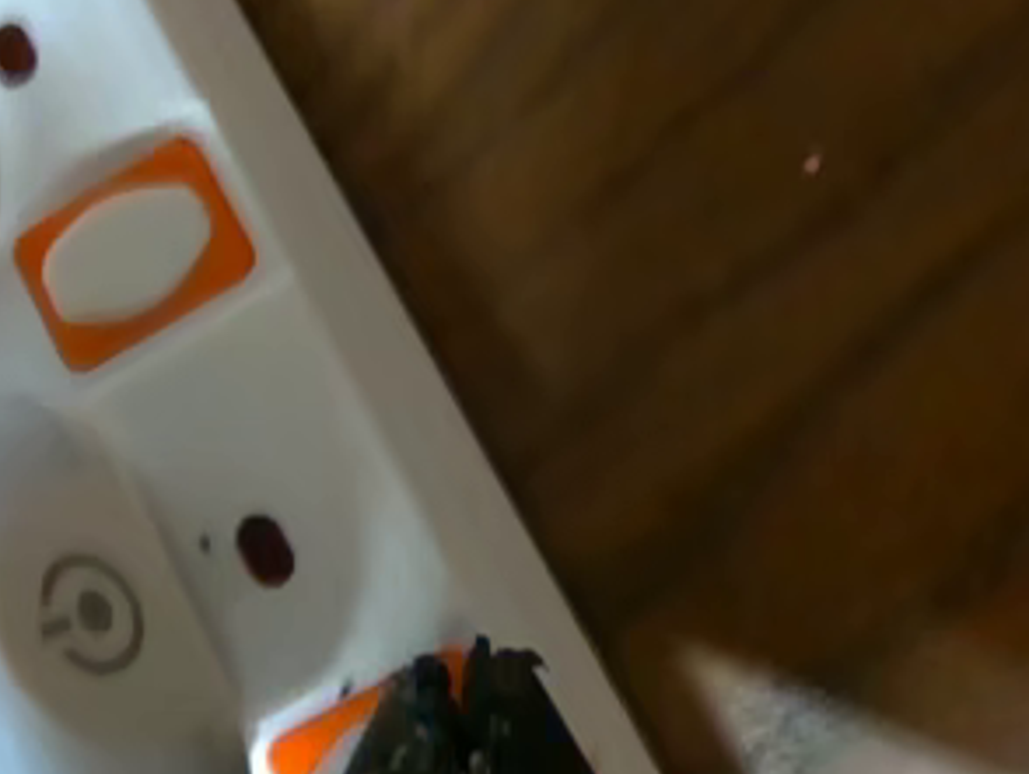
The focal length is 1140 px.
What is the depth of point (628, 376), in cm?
11.0
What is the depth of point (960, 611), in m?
0.098
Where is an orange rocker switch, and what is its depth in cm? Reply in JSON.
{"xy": [141, 246], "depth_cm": 10.8}
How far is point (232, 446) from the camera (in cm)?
10.5
